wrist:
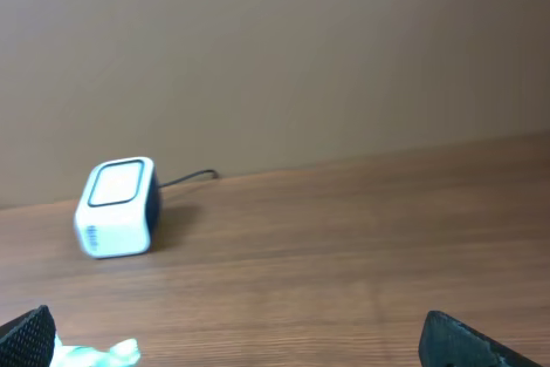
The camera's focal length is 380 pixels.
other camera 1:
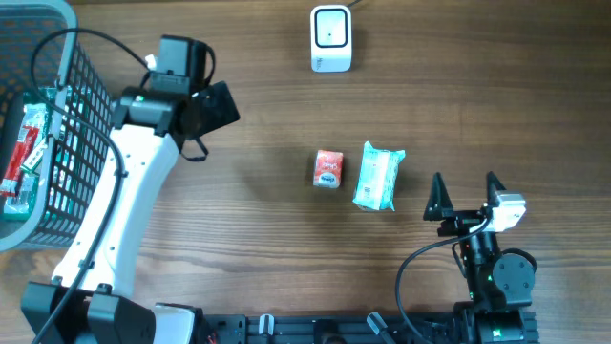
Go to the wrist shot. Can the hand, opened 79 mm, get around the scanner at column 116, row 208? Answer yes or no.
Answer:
no
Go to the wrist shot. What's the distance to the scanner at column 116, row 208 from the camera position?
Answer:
about 466 mm
